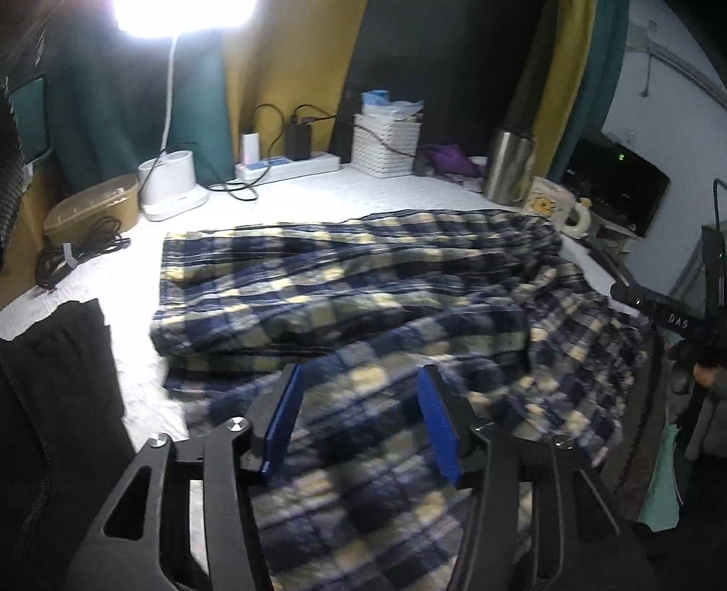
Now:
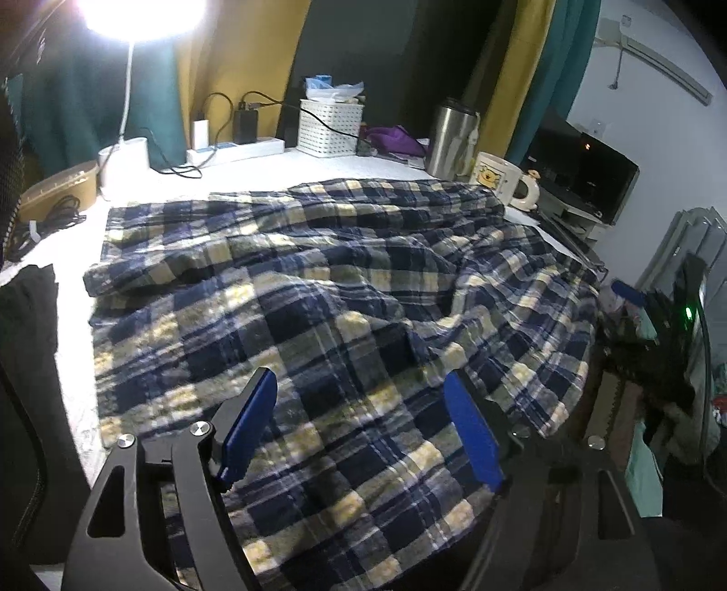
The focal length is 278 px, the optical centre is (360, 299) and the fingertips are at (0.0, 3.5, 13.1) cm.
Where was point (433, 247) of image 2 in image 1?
[512, 297]
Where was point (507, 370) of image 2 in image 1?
[563, 422]
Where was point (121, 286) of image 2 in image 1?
[203, 349]
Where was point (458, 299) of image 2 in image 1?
[532, 357]
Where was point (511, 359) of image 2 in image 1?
[570, 409]
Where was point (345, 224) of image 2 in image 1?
[430, 270]
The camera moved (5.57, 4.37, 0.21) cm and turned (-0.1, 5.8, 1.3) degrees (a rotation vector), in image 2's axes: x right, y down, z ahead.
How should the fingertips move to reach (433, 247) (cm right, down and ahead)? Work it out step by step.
Match in image 1: (512, 297)
Lens distortion: large, but it has little effect on this depth
With the camera's turn undone = (512, 297) rotated by (0.1, -5.8, -1.3) degrees = (477, 294)
Disparity in y = 294 - 247 = 47 px
Pixels from centre = 294 - 299 = -5 px
Depth = (focal length * move down - pixels from centre * move ahead) / disparity = (278 * 4.37 - (-5) * 0.21) / 47 = (1214.86 - (-1.05)) / 47 = 1215.91 / 47 = 25.9 cm
Right of the camera: about 7.1 cm
Down from the camera: about -5.0 cm
Offset = (right, down, depth) - fingertips = (7.1, -5.0, 25.9) - (0.0, 3.5, 13.1) = (7.1, -8.5, 12.8) cm
If I closed now, would that point be between the fingertips? no
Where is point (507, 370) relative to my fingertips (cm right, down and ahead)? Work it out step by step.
Match in image 1: (563, 422)
Lens distortion: too large to triangulate
Estimated depth: about 15.5 cm
Right of the camera: about 9.4 cm
Down from the camera: about 4.5 cm
Offset = (right, down, depth) - fingertips = (9.4, 4.5, 15.5) - (0.0, 3.5, 13.1) = (9.4, 1.0, 2.4) cm
If I closed now, would that point be between the fingertips? no
